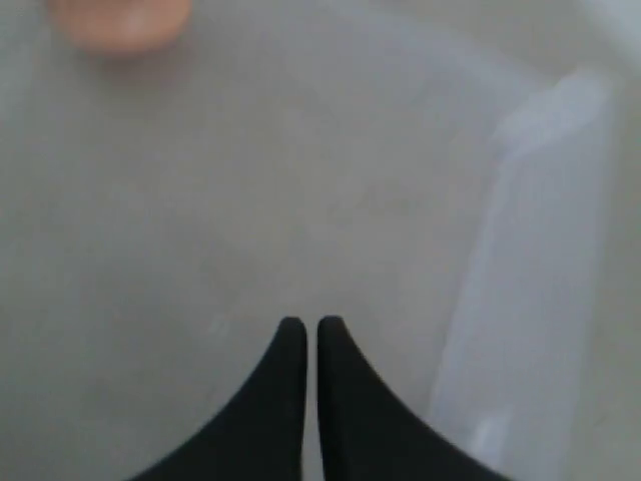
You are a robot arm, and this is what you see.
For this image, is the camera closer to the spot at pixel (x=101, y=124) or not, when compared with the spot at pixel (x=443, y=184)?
Yep.

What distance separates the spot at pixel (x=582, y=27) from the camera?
30.9 centimeters, roughly.

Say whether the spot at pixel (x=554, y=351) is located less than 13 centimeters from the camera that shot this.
Nope.

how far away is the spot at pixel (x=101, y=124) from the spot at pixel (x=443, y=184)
Somewhere around 15.9 centimeters.

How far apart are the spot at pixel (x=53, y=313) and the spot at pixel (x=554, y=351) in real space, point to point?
About 21.9 centimeters, straight-line.

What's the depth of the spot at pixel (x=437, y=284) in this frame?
Estimated at 22.9 centimeters.

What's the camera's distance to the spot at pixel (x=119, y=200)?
Its depth is about 20.3 centimeters.

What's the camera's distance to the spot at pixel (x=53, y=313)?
It's 18.7 centimeters away.

